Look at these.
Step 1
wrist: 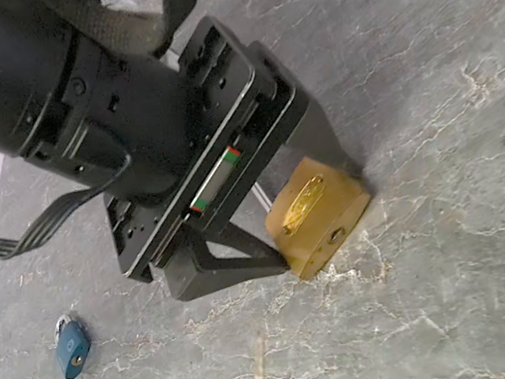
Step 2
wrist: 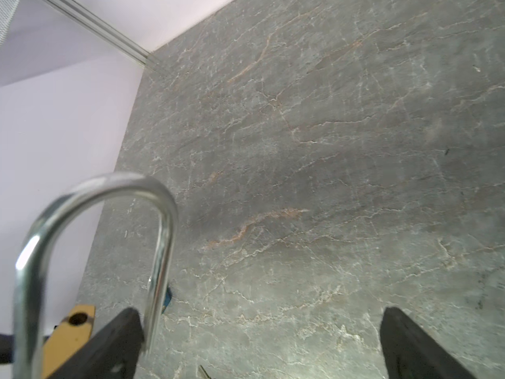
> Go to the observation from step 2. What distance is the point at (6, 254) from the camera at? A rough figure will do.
Roughly 24 inches
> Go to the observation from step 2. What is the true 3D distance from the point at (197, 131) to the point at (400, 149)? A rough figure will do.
Roughly 14 inches
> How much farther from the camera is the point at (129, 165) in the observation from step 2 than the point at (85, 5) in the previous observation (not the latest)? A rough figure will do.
19 inches
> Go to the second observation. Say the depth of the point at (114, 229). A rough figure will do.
Roughly 25 inches
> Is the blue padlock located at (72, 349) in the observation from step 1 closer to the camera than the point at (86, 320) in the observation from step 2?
No
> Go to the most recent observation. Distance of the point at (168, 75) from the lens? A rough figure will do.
Roughly 26 inches
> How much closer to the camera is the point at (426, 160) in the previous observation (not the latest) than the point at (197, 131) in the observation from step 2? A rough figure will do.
10 inches
